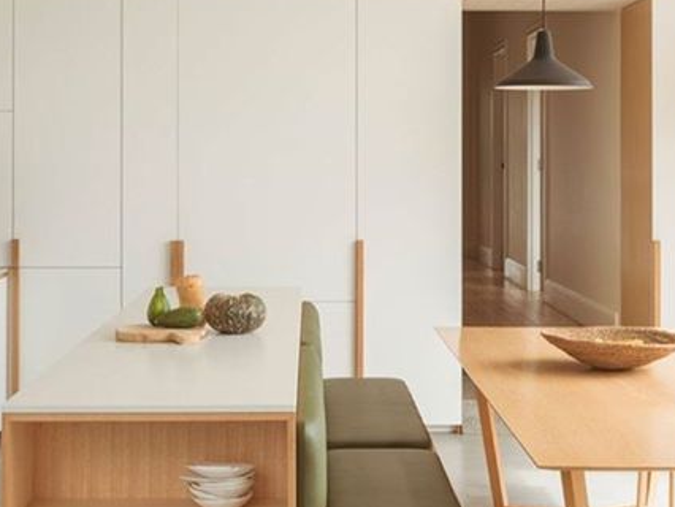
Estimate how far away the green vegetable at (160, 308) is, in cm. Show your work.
Edges: (164, 287), (151, 325)
Real size ≈ 12.6 cm
Apparent size = √((164 − 151)² + (325 − 287)²) = 40 px
Focal length ≈ 1310 px
Distance from the camera = focal length × real size / apparent size = 1310 × 12.6 / 40 = 412.6 cm
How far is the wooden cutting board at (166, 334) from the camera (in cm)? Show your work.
Edges: (115, 333), (205, 336)
Real size ≈ 27.2 cm
Apparent size = √((205 − 115)² + (336 − 333)²) = 90 px
Distance from the camera = focal length × real size / apparent size = 1310 × 27.2 / 90 = 395.9 cm
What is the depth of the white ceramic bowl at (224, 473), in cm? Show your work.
Edges: (186, 471), (254, 471)
Real size ≈ 15.4 cm
Apparent size = 254 − 186 = 68 px
Distance from the camera = focal length × real size / apparent size = 1310 × 15.4 / 68 = 296.7 cm
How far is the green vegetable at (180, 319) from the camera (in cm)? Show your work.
Edges: (150, 318), (203, 318)
Real size ≈ 16.4 cm
Apparent size = 203 − 150 = 53 px
Distance from the camera = focal length × real size / apparent size = 1310 × 16.4 / 53 = 405.4 cm
